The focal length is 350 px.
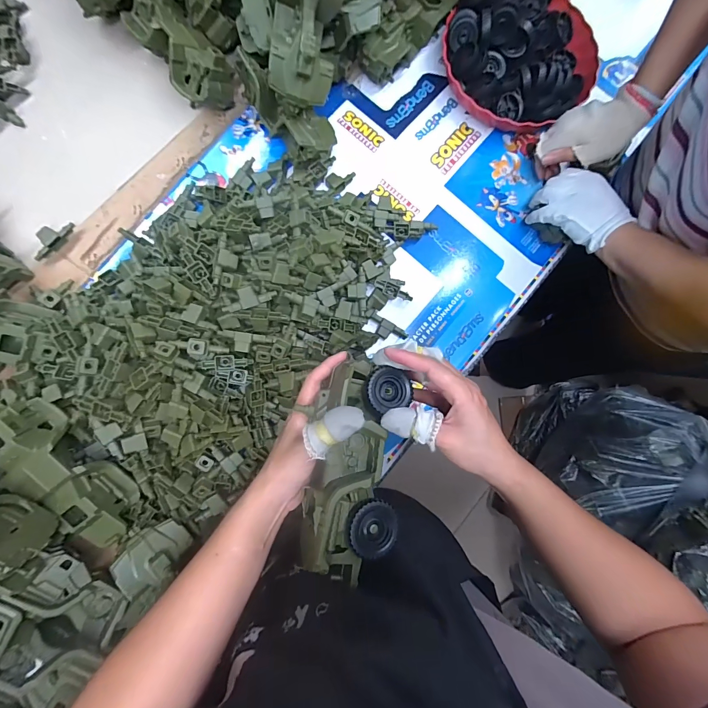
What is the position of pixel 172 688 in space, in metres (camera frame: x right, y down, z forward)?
(-0.121, 0.224, 0.243)

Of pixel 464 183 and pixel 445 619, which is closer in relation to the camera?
pixel 445 619

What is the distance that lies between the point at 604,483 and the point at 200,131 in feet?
3.453

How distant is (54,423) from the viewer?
43.4 centimetres

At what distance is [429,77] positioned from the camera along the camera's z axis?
0.578 m

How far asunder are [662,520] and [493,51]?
36.50 inches

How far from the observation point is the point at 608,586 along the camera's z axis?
0.272 metres

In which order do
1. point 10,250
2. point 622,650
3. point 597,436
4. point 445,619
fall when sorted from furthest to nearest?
1. point 597,436
2. point 10,250
3. point 622,650
4. point 445,619

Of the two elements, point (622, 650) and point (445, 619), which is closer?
point (445, 619)

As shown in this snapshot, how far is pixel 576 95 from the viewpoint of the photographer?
54.4 cm

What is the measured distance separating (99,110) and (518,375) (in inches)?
52.78

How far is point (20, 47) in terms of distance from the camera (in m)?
0.533

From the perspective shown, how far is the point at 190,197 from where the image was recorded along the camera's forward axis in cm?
52.4

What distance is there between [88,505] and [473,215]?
0.642 metres

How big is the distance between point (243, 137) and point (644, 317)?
0.674m

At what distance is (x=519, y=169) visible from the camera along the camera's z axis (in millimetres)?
569

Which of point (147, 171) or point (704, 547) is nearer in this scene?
point (147, 171)

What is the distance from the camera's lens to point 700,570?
23.94 inches

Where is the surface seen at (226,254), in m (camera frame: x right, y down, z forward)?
(-0.157, -0.125, 0.448)

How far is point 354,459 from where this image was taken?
1.047 feet

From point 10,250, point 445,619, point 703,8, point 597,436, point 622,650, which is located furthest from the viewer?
point 597,436

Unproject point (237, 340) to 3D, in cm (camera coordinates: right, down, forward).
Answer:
(-14.3, -1.7, 44.8)

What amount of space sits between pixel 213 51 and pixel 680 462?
110.5 centimetres
